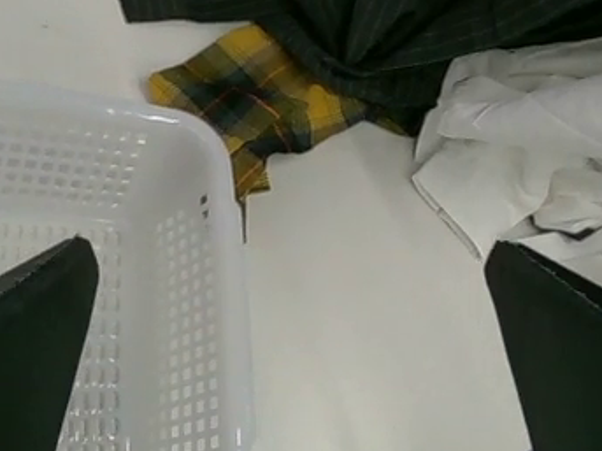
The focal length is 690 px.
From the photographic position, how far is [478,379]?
603mm

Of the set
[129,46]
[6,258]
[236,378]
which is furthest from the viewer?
[129,46]

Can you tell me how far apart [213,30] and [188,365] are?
31.6 centimetres

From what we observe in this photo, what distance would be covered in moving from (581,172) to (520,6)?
191mm

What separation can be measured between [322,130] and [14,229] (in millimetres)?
265

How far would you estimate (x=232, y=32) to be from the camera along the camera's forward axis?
23.64 inches

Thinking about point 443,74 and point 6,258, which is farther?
point 443,74

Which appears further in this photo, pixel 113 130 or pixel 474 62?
pixel 474 62

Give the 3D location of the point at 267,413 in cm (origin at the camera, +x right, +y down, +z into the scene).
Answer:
(-2.4, 13.4, 50.8)

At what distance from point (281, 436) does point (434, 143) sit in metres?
0.301

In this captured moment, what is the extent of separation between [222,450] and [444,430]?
0.808ft

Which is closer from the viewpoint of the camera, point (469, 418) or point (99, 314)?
point (99, 314)

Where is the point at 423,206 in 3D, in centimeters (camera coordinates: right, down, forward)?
(11.6, -1.9, 64.7)

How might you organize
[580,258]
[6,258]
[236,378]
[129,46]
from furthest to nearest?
[580,258]
[129,46]
[6,258]
[236,378]

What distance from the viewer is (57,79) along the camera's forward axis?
1.722 ft

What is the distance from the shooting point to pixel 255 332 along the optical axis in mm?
526

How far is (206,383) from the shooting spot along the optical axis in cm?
41.1

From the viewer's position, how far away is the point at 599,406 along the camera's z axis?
9.9cm

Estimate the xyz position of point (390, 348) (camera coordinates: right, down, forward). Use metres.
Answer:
(0.074, 0.100, 0.575)

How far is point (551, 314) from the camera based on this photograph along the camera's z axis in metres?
0.116

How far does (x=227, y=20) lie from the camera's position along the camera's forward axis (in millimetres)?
611

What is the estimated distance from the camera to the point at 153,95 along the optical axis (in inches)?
21.55

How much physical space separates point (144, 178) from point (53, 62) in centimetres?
14.3
